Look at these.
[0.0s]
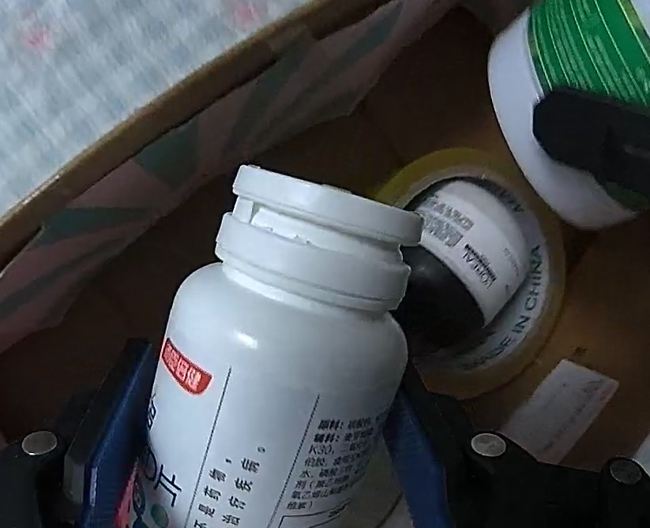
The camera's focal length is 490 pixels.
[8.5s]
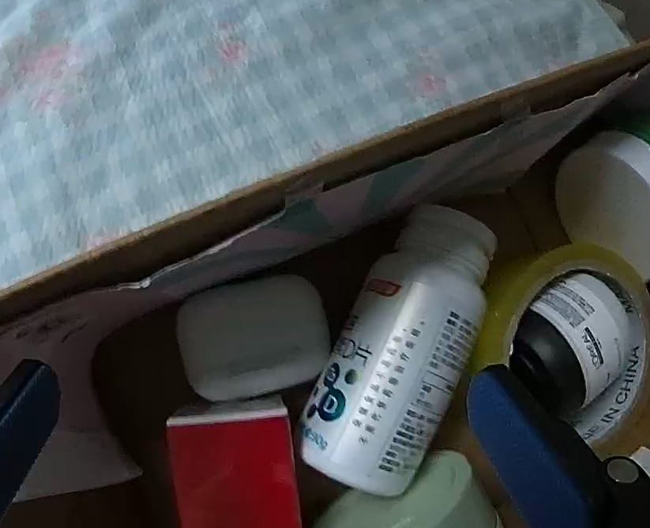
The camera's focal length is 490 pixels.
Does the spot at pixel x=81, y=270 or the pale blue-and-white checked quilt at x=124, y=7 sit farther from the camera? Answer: the pale blue-and-white checked quilt at x=124, y=7
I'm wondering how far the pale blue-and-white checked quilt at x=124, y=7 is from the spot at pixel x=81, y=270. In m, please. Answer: 0.177 metres
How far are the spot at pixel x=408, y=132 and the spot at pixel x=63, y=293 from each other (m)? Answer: 0.091 metres
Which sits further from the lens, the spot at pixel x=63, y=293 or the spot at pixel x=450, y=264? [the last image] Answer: the spot at pixel x=450, y=264
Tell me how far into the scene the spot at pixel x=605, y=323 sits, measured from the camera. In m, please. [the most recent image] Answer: 0.168 metres
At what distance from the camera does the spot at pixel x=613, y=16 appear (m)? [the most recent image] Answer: 0.282 metres
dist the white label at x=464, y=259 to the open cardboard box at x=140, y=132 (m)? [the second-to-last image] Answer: 0.114 metres
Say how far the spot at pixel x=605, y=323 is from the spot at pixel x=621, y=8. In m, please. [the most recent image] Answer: 0.429 metres
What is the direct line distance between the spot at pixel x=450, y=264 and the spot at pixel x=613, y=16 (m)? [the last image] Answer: 0.275 metres
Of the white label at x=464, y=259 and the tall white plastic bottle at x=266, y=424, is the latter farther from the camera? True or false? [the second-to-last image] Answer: false
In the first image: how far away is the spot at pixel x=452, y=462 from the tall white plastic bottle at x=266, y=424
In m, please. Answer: 0.034 metres
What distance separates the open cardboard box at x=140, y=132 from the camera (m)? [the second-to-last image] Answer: 0.096 metres
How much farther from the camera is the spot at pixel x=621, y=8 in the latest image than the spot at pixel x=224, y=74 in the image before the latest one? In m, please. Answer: 0.300 metres
